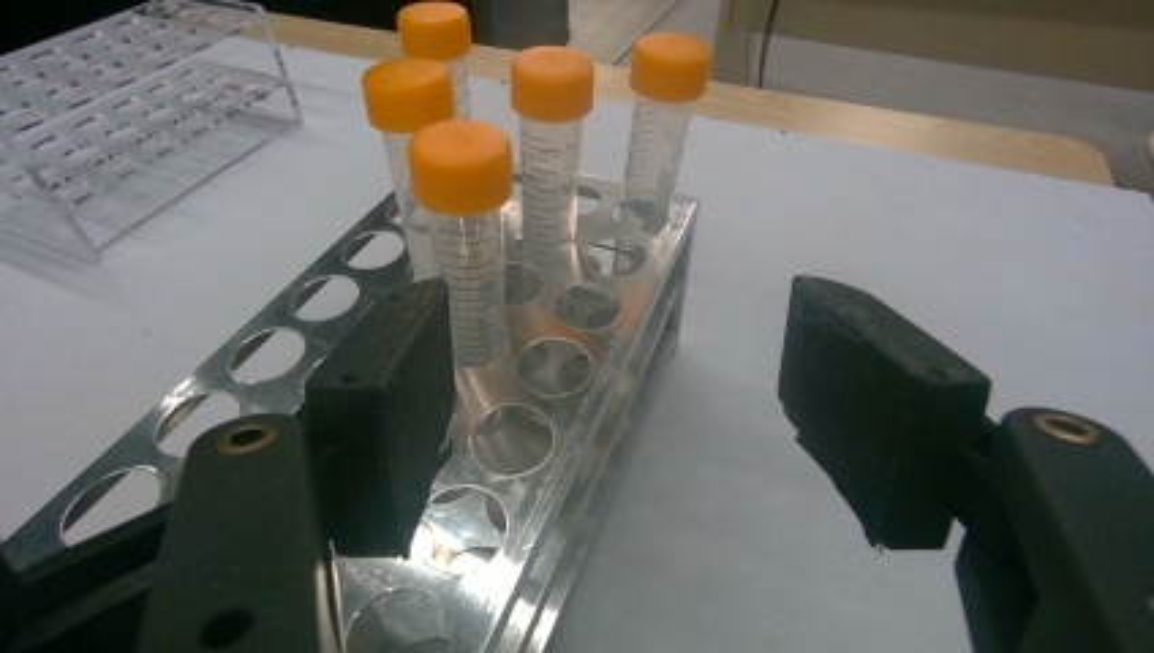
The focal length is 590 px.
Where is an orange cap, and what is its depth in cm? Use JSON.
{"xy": [670, 55], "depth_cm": 15.2}
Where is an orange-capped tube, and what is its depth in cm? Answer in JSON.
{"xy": [551, 74], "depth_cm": 14.2}
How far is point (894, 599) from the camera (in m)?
0.182
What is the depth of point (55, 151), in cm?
26.6
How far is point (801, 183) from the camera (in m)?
0.338
